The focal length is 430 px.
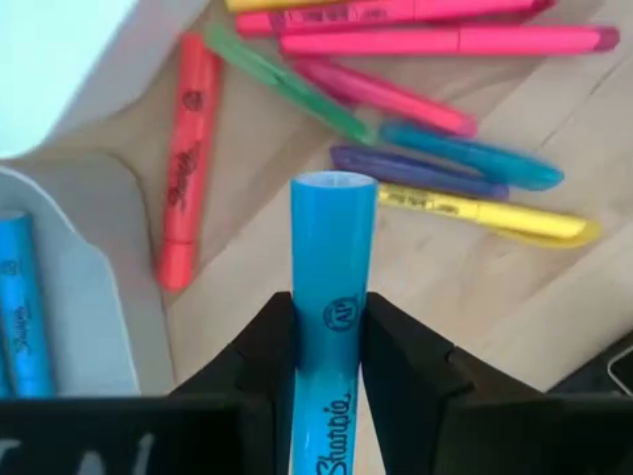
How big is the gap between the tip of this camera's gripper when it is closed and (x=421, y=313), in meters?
0.14

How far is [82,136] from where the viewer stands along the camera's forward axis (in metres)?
0.20

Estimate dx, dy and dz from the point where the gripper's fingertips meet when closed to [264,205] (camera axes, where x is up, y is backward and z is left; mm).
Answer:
(36, -106, 30)

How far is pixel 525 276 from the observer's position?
23.3 cm

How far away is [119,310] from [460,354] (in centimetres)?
14.2

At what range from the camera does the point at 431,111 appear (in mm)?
194

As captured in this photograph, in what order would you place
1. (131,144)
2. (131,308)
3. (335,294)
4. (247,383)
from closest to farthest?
(247,383), (335,294), (131,308), (131,144)

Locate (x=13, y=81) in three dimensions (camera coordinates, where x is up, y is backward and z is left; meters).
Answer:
(0.050, -0.131, 0.097)

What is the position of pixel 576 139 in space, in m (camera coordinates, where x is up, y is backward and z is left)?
(0.047, -0.210, -0.123)

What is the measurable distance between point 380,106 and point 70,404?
7.19 inches

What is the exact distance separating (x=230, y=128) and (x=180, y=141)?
0.03m

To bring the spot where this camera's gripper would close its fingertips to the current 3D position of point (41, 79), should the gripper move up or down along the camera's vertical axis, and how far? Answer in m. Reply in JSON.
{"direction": "up", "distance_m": 0.069}

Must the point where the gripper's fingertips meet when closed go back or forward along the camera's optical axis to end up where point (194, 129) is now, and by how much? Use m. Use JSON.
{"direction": "forward", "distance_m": 0.075}

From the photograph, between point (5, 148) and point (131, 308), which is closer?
point (5, 148)

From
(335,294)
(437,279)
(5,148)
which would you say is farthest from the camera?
(437,279)

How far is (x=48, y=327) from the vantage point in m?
0.23

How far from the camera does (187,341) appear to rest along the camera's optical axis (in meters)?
0.24

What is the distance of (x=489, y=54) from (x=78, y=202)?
0.600 ft

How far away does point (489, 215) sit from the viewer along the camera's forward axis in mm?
211

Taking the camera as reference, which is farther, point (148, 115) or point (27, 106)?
point (148, 115)

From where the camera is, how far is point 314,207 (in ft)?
0.28

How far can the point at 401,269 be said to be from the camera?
230 millimetres

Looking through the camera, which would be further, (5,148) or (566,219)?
(566,219)

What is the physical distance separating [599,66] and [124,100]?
8.26 inches

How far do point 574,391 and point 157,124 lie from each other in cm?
27.3

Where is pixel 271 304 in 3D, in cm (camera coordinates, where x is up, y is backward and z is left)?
(-1.5, -9.8, 1.1)

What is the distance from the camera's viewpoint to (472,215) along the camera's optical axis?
0.693 ft
